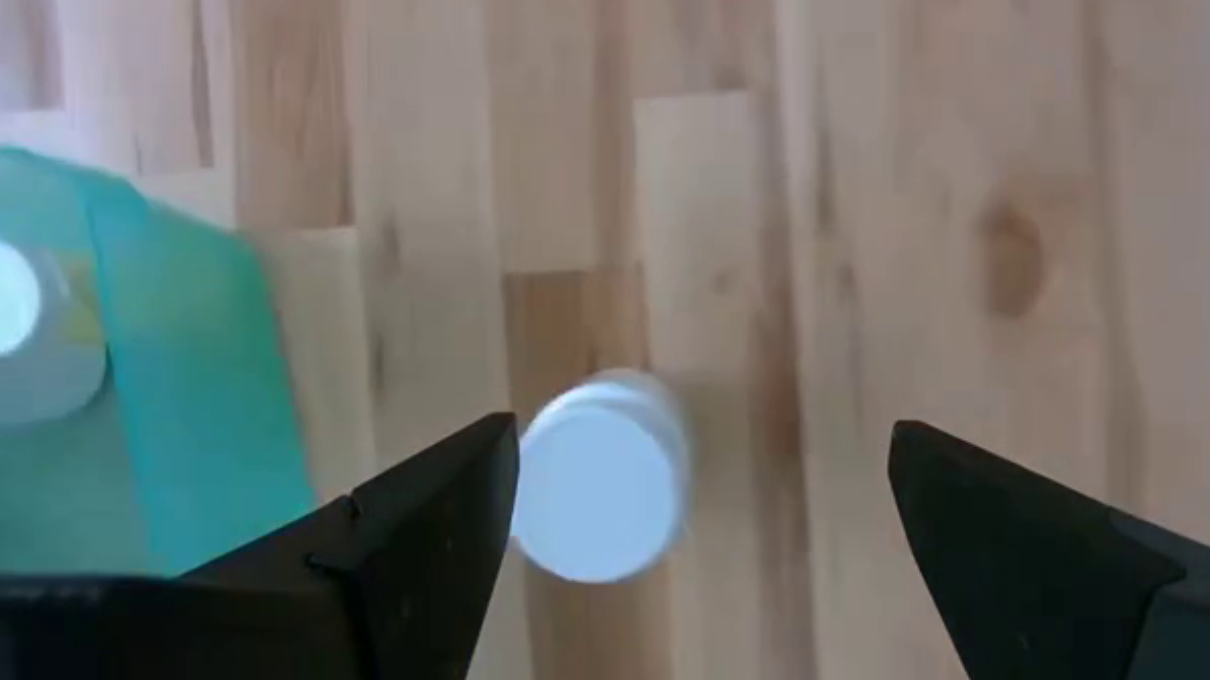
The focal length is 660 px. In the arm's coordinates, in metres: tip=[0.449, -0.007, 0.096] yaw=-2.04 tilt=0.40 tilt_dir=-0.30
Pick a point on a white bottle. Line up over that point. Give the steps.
White bottle: at (51, 333)
Where the gripper would land: (711, 416)
Offset right in the picture ≈ -0.149 m
Offset up in the picture ≈ 0.023 m
Picture right, in the arm's axes = (cos(yaw), sin(yaw)) = (cos(-2.04), sin(-2.04)) = (-0.452, -0.892)
Picture up, in the arm's axes = (-sin(yaw), cos(yaw)) = (0.892, -0.452)
Move = offset right × picture right + offset up × picture up = -0.149 × (-0.452, -0.892) + 0.023 × (0.892, -0.452) = (0.088, 0.123) m
Target = tip + move = (0.449, -0.007) + (0.088, 0.123) = (0.537, 0.116) m
Distance to move = √(0.088² + 0.123²) = 0.151 m
Already lined up (within 0.02 m)? 0.151 ≥ 0.02, so no
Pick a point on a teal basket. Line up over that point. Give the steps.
Teal basket: at (151, 482)
Where the gripper would land: (711, 416)
Offset right in the picture ≈ -0.125 m
Offset up in the picture ≈ -0.011 m
Picture right, in the arm's axes = (cos(yaw), sin(yaw)) = (cos(-2.04), sin(-2.04)) = (-0.452, -0.892)
Picture up, in the arm's axes = (-sin(yaw), cos(yaw)) = (0.892, -0.452)
Move = offset right × picture right + offset up × picture up = -0.125 × (-0.452, -0.892) + (-0.011) × (0.892, -0.452) = (0.047, 0.116) m
Target = tip + move = (0.449, -0.007) + (0.047, 0.116) = (0.496, 0.109) m
Distance to move = √(0.047² + 0.116²) = 0.125 m
Already lined up (within 0.02 m)? 0.125 ≥ 0.02, so no
